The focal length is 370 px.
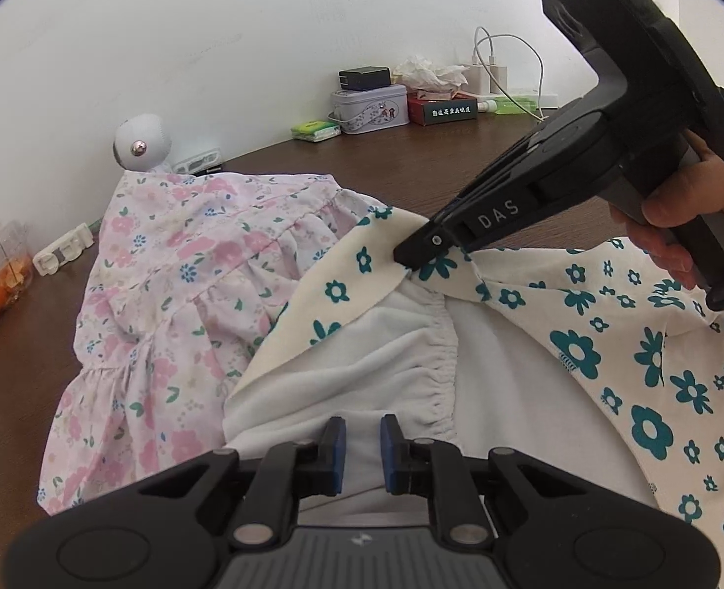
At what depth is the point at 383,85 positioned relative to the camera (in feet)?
1.62

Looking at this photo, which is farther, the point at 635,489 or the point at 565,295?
the point at 565,295

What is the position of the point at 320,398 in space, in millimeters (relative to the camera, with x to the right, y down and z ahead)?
(-17, 43, 149)

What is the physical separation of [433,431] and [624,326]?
13.7cm

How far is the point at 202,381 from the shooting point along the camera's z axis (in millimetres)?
141

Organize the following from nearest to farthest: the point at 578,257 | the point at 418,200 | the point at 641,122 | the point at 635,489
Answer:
the point at 641,122 < the point at 635,489 < the point at 578,257 < the point at 418,200

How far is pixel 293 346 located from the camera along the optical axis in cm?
15.8

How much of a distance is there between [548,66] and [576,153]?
752mm

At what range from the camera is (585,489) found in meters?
0.06

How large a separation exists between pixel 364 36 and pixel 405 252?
49.3cm

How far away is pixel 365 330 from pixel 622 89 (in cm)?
15.5

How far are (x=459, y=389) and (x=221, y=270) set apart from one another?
134mm

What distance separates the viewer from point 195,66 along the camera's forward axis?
41.8 cm

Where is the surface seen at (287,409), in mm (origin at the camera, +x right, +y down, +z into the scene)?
(-30, 46, 142)

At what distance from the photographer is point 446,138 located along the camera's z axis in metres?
0.46

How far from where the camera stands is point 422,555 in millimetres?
49

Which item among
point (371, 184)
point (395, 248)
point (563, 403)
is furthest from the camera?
point (371, 184)

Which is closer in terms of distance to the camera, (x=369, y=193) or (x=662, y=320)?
(x=662, y=320)

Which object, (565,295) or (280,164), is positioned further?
(280,164)

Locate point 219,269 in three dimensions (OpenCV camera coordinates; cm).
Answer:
(-7.5, -1.4, 18.3)

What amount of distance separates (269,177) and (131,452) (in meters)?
0.25

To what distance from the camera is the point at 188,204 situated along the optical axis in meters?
0.25

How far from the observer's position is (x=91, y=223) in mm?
467
